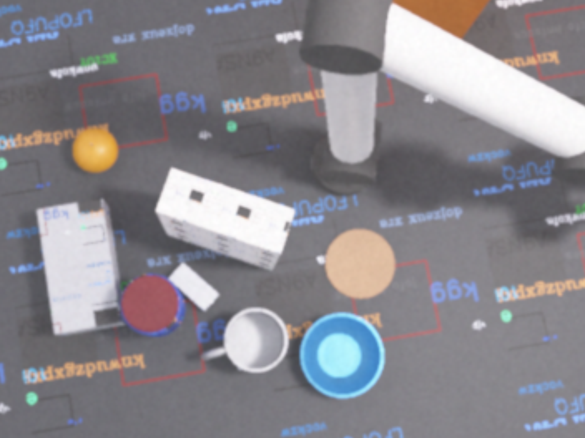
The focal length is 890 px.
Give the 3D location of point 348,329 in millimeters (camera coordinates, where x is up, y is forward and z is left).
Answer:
(-159, 1284, -80)

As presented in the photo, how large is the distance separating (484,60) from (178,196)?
1.389 feet

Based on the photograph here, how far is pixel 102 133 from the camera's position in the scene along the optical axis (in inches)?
49.72

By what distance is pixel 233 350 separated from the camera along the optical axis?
4.182 ft

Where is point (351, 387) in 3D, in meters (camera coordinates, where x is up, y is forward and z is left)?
(-0.238, 1.262, -0.083)

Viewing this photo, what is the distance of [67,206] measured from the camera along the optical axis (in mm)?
1228

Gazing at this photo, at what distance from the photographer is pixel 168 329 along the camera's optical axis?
117.7 centimetres

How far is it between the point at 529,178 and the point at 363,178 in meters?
0.290

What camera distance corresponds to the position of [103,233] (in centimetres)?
122.6

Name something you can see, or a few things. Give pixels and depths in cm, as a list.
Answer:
- block [193, 286]: 126.9 cm
- box [80, 267]: 121.6 cm
- mug [253, 340]: 127.9 cm
- bowl [341, 355]: 128.4 cm

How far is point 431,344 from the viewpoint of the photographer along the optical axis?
1300 mm

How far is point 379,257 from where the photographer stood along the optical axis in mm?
1311

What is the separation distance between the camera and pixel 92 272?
3.990ft
